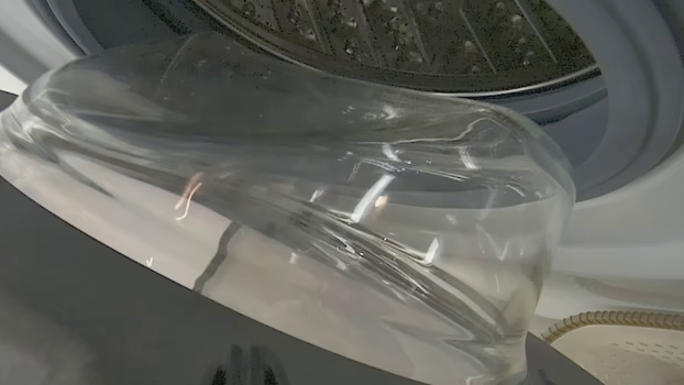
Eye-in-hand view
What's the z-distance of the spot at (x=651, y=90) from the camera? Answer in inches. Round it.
roughly 9in
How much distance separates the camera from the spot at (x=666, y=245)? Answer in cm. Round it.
roughly 38cm
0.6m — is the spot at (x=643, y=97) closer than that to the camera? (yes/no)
yes
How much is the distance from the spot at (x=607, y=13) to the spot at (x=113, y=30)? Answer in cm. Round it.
roughly 26cm
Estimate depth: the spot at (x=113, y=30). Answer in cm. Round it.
roughly 32cm
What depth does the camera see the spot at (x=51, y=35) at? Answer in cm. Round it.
roughly 31cm
